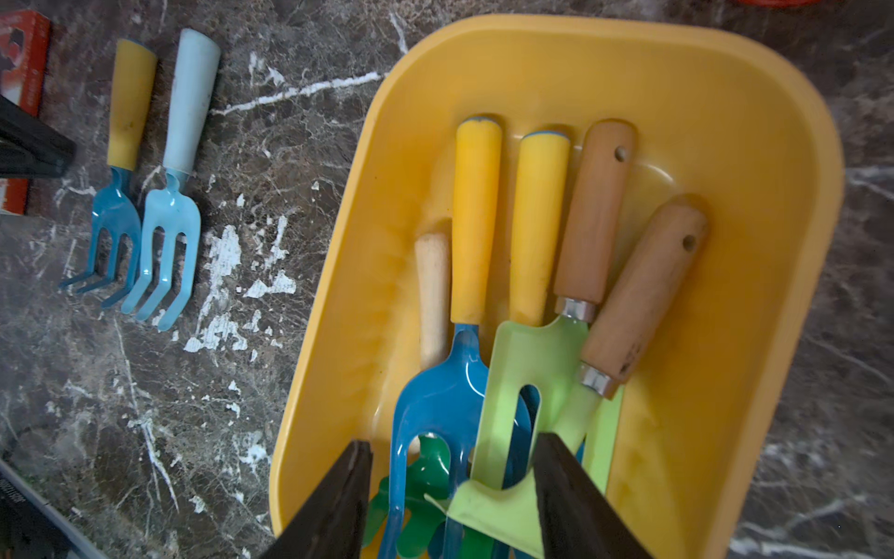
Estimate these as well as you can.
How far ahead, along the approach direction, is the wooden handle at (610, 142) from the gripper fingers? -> 3.7 inches
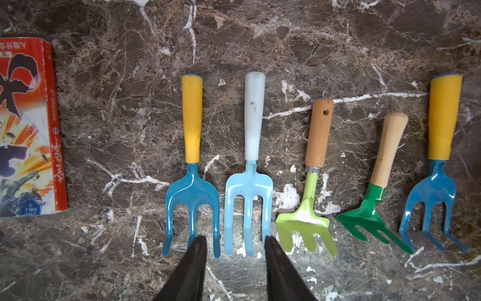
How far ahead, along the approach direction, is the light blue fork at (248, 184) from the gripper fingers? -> 4.5 inches
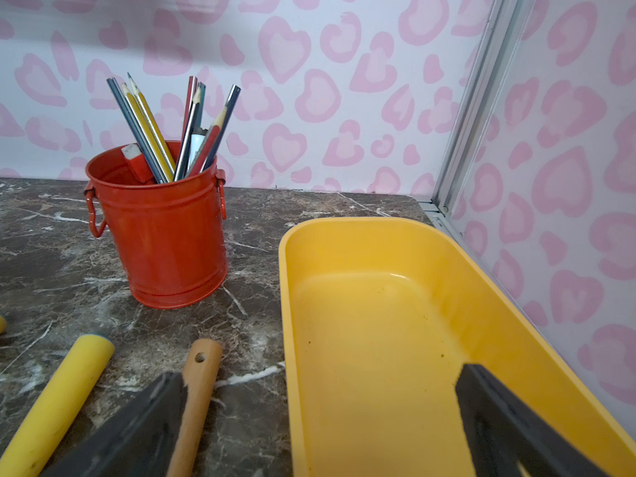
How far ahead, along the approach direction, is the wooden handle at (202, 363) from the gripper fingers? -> 2.7 inches
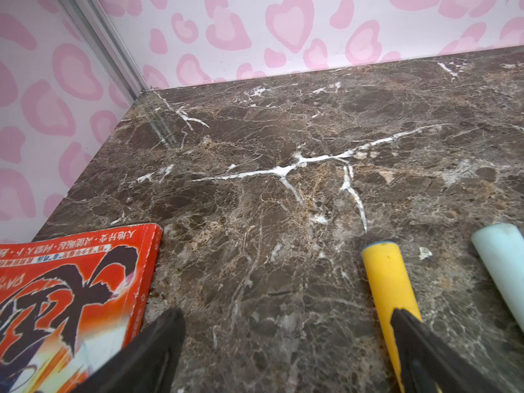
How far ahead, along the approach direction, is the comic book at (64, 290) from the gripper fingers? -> 2.3 inches
